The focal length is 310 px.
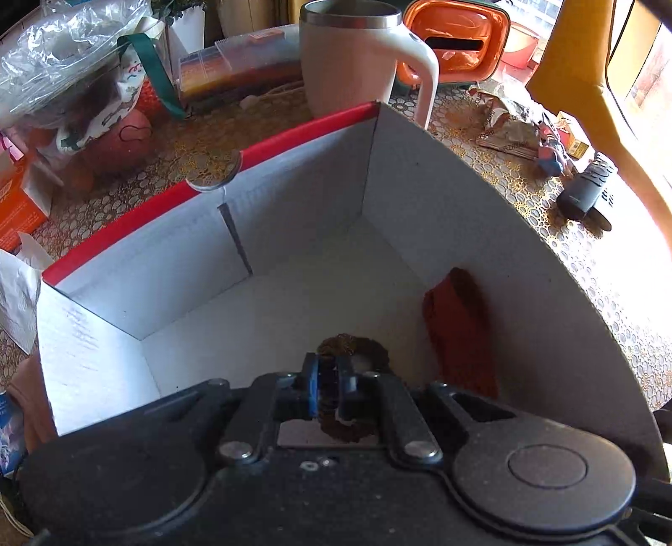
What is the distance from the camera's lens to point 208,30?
1.01 m

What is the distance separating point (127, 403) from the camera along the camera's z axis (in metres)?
0.13

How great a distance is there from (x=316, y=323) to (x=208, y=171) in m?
0.18

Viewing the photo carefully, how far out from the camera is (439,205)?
6.28 inches

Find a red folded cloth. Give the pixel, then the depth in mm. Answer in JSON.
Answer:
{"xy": [458, 328], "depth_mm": 163}

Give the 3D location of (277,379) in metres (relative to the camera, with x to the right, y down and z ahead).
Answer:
(-0.017, 0.029, 0.095)

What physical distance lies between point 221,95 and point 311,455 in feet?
1.21

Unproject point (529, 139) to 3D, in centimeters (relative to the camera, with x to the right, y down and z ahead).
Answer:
(22.5, -16.8, 27.3)

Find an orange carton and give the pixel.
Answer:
[17, 202]

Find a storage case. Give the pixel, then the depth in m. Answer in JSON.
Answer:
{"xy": [240, 67], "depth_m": 0.279}

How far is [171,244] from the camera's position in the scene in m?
0.14

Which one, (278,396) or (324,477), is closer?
(324,477)

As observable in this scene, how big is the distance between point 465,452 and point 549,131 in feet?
1.22

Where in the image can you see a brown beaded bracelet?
(357, 349)

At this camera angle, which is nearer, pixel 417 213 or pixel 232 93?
pixel 417 213

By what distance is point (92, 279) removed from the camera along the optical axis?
11.8cm

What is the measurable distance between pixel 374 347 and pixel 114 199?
0.28 m

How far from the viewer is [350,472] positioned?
0.06 metres

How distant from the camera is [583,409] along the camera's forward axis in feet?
0.39

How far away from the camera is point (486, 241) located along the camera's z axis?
0.471ft

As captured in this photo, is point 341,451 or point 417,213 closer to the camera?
point 341,451
